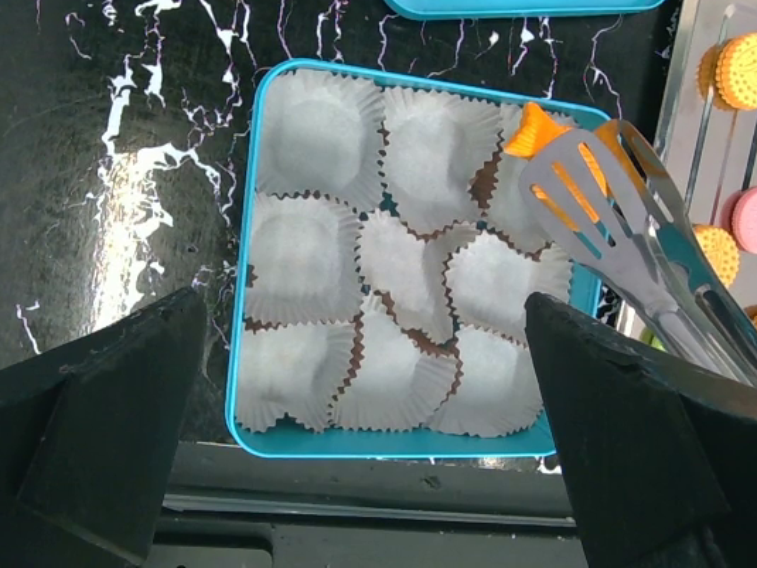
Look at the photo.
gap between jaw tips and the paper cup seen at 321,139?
roughly 15.8 cm

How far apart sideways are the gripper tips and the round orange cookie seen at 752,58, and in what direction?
23.8 cm right

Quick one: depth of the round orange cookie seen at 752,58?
roughly 34.4 cm

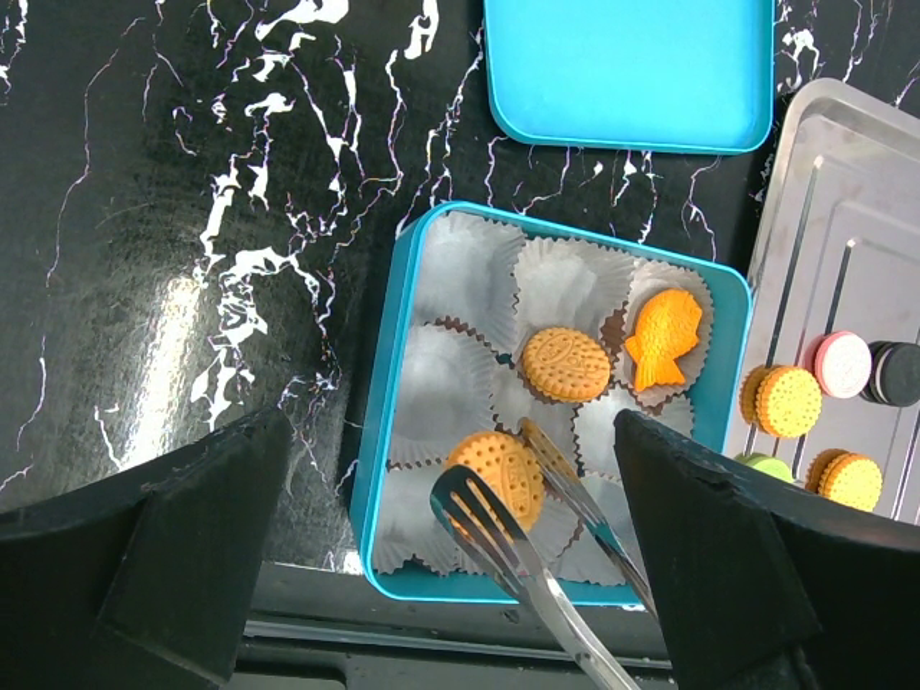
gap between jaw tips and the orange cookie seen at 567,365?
roughly 15.8 cm

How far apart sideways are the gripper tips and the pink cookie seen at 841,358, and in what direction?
26.0 cm right

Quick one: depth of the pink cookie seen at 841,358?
roughly 37.9 cm

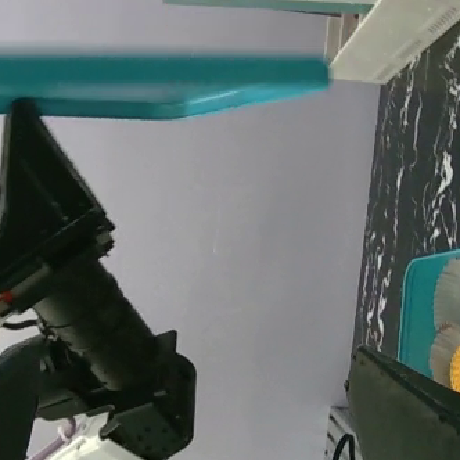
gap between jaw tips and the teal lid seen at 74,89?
roughly 21.5 cm

